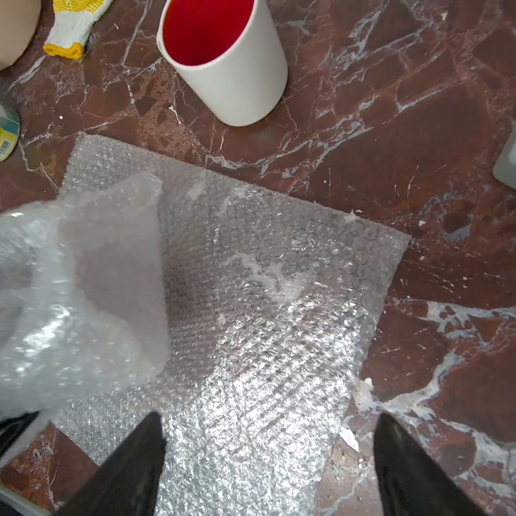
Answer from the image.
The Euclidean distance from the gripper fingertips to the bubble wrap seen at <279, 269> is 16.7 cm.
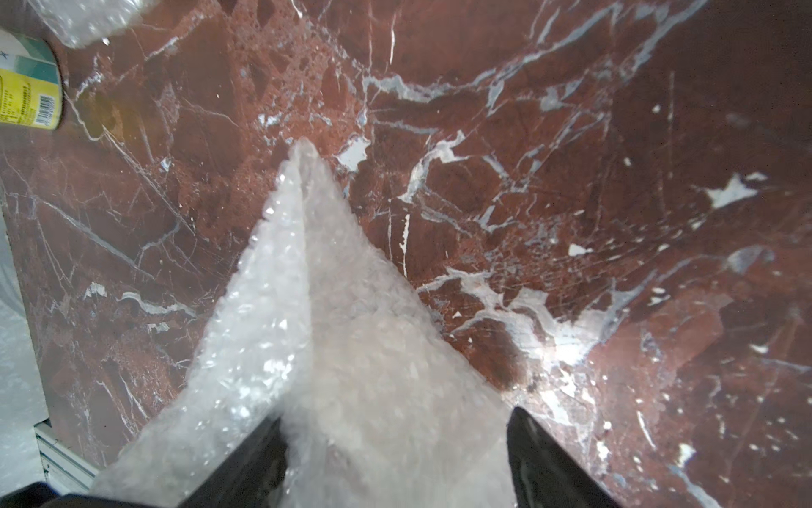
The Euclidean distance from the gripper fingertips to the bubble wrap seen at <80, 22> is 23.0 cm.
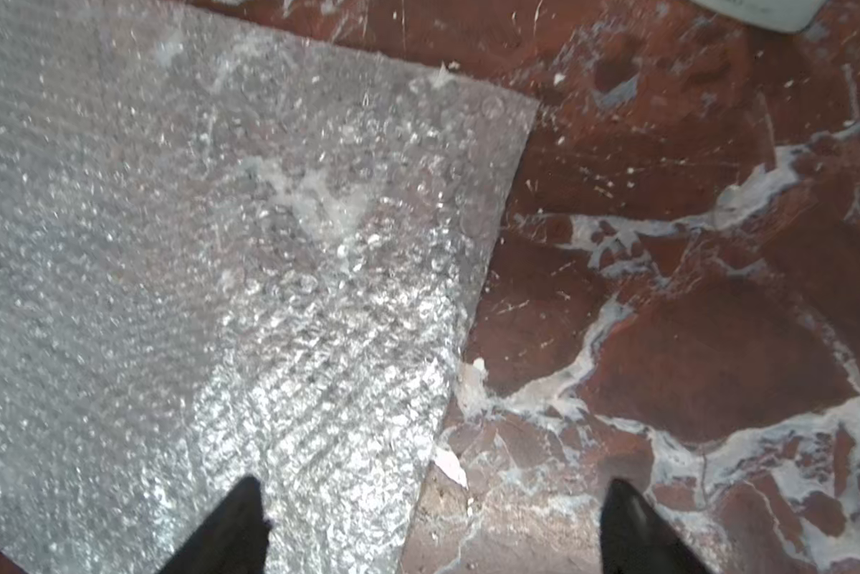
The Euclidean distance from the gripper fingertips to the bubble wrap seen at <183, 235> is 21.0 cm.
